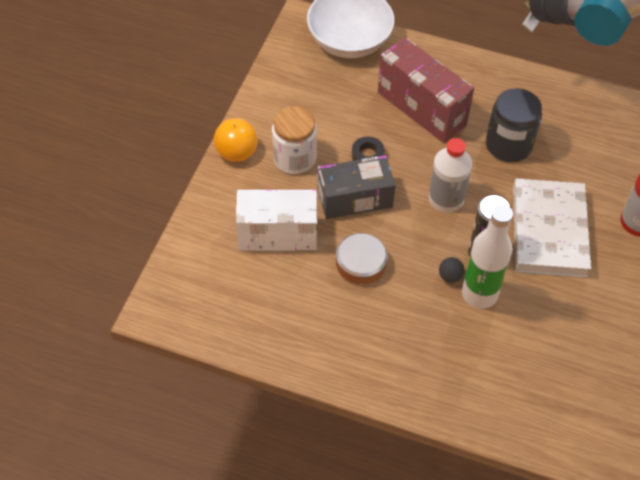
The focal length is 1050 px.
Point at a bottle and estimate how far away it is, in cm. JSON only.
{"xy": [489, 260], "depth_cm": 159.3}
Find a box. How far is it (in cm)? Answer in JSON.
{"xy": [356, 187], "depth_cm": 176.0}
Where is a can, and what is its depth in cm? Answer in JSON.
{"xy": [361, 258], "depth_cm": 172.0}
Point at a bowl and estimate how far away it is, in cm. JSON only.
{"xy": [350, 26], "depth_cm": 205.1}
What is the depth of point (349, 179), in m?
1.769
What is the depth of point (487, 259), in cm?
159.3
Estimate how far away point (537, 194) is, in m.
1.804
